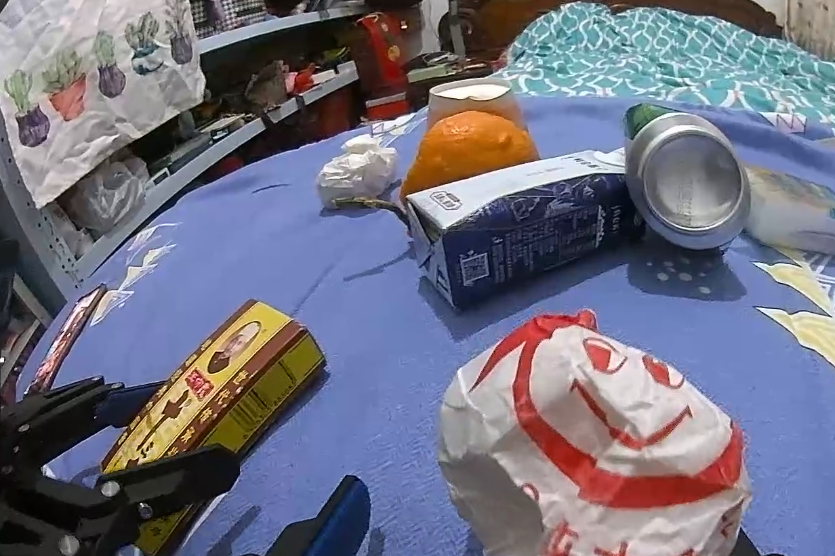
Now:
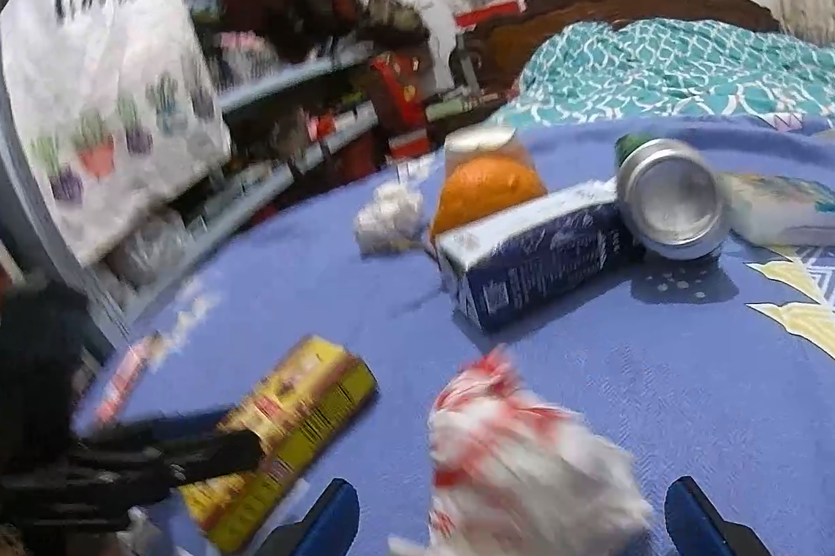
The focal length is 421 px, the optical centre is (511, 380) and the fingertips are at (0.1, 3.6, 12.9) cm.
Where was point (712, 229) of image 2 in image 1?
[730, 219]
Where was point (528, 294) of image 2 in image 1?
[512, 267]
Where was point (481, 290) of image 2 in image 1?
[458, 258]
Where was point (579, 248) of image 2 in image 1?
[576, 221]
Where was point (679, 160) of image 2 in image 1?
[704, 138]
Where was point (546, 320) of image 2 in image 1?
[532, 299]
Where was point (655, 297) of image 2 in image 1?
[654, 286]
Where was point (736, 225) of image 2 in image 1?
[747, 219]
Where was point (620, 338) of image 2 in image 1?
[615, 325]
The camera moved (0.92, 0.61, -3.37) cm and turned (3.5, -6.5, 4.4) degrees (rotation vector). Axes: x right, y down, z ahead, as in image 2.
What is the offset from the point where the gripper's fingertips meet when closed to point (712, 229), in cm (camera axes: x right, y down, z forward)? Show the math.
Match in image 1: (730, 219)
Lens distortion: significant, but it mostly cancels in the depth
Without the rotation = (730, 219) rotated by (-3.5, 6.5, -4.4) degrees = (776, 219)
Parallax in x = 776 - 712 = 64 px
Pixels from centre = 776 - 511 = 265 px
Depth = (focal length * move right - pixels from centre * move ahead) / parallax = (421 * 0.92 - 265 * (-3.37)) / 64 = (387.32 - (-893.05)) / 64 = 1280.37 / 64 = 20.0 cm
Right of the camera: about 11.0 cm
Down from the camera: about -8.3 cm
Offset = (right, down, depth) - fingertips = (11.0, -8.3, 20.0) - (0.1, 3.6, 12.9) = (10.9, -11.9, 7.1) cm
Would the fingertips close on that exact spot? no
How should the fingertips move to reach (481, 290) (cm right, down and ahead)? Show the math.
Match in image 1: (458, 258)
Lens distortion: too large to triangulate
Estimated depth: about 21.6 cm
Right of the camera = (x - centre x) * depth / focal length = (481 - 511) * 21.6 / 421 = -1.5 cm
Down from the camera = (y - centre y) * depth / focal length = (290 - 380) * 21.6 / 421 = -4.6 cm
Offset = (right, down, depth) - fingertips = (-1.5, -4.6, 21.6) - (0.1, 3.6, 12.9) = (-1.6, -8.2, 8.7) cm
Would the fingertips close on that exact spot? no
